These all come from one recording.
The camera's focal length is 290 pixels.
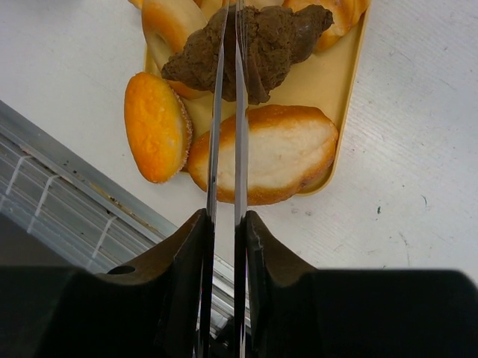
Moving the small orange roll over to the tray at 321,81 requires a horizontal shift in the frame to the right.
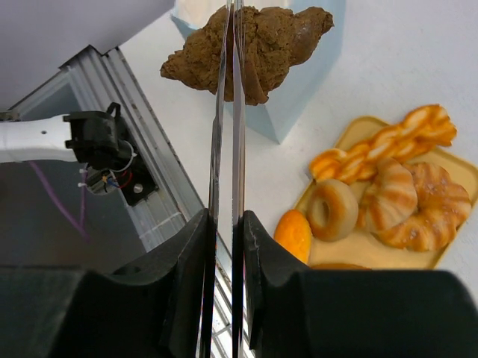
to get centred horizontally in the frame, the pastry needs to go left.
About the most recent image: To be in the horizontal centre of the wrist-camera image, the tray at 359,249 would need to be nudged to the left.
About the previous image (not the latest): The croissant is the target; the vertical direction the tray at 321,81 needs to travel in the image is up.
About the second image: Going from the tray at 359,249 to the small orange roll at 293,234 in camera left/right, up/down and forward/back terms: 109 millimeters to the left, 28 millimeters up and 20 millimeters back.
